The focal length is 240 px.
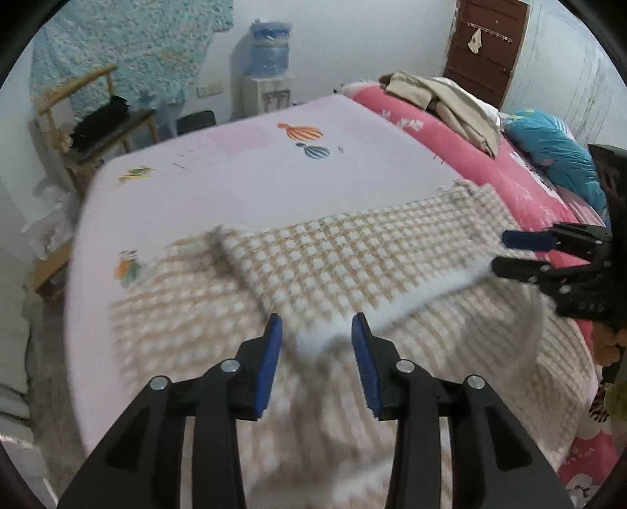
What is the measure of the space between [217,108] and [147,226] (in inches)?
56.19

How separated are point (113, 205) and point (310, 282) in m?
0.29

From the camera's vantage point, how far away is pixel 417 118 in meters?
0.39

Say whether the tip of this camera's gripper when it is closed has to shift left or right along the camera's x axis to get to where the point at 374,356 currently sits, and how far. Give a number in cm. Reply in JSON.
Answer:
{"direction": "right", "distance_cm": 2.3}

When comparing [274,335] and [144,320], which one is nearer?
[274,335]

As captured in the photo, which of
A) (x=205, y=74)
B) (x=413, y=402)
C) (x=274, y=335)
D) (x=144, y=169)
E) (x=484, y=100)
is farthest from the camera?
(x=484, y=100)

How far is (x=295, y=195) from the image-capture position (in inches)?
10.45

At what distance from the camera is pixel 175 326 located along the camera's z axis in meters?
0.13

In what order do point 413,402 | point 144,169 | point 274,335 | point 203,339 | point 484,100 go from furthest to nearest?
1. point 484,100
2. point 144,169
3. point 203,339
4. point 274,335
5. point 413,402

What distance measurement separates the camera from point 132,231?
214 millimetres

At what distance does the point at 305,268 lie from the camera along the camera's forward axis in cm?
16.3

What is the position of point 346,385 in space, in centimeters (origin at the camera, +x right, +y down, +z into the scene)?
(1.9, 7.1, 12.6)

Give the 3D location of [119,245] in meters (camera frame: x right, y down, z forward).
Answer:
(-0.212, -0.020, 0.201)

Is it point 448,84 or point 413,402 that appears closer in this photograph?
point 413,402

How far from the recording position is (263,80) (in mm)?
1047

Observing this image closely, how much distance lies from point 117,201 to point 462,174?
51.9cm

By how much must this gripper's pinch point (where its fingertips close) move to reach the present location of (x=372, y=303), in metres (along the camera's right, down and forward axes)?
(0.038, -0.009, 0.017)

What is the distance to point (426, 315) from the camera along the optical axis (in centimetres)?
14.8

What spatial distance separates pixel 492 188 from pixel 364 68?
174.9cm

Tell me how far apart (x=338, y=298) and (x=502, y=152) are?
24.30 inches

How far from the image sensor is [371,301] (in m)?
0.15

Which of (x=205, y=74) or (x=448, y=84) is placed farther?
(x=205, y=74)

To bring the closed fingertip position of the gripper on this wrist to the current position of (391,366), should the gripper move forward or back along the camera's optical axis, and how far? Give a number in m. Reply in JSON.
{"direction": "back", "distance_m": 0.056}

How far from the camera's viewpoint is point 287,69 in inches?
43.54

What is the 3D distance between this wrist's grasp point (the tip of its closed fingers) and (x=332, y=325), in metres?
0.01

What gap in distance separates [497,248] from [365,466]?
0.22 metres

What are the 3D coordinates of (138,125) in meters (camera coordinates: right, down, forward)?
(-0.653, -0.518, 0.612)
